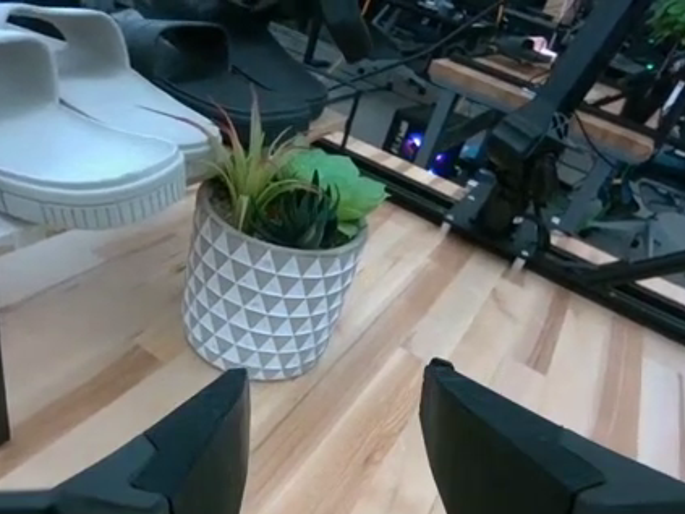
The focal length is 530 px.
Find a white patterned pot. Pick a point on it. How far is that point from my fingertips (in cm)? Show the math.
Where the fingertips would meet: at (332, 389), depth ~ 11.0 cm
White patterned pot: at (266, 291), depth ~ 36.8 cm
Forward = object depth - fingertip depth = 36.8 - 11.0 = 25.8 cm
Right of the fingertips ~ -2.2 cm
Down from the fingertips ~ -2.3 cm
Straight-line distance = sqrt(forward**2 + right**2 + down**2) = sqrt(25.8**2 + (-2.2)**2 + (-2.3)**2) = 26.0 cm
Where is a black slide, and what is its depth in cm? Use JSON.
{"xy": [178, 49], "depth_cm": 42.3}
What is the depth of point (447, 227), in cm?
73.7
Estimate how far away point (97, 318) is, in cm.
43.7
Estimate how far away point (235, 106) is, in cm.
38.5
